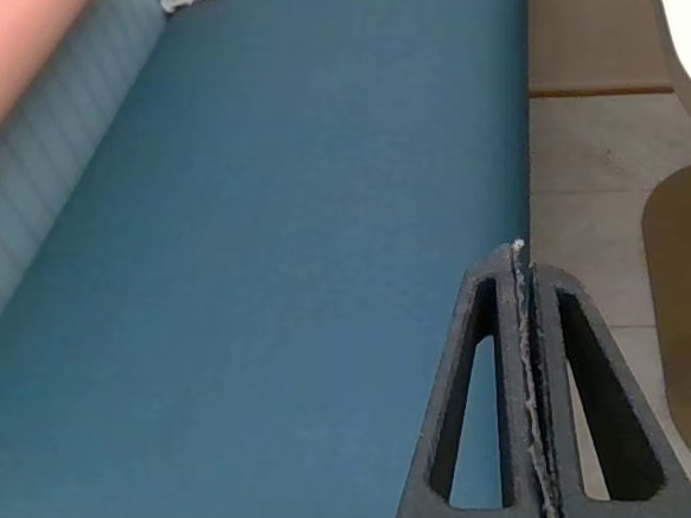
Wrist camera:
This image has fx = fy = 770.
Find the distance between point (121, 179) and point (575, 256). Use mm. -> 763mm or so.
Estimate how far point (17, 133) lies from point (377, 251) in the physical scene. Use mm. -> ~388mm
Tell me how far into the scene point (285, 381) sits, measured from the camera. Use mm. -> Depth: 641mm.
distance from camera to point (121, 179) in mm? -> Close to 896mm.
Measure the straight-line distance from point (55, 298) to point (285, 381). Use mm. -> Just about 264mm.
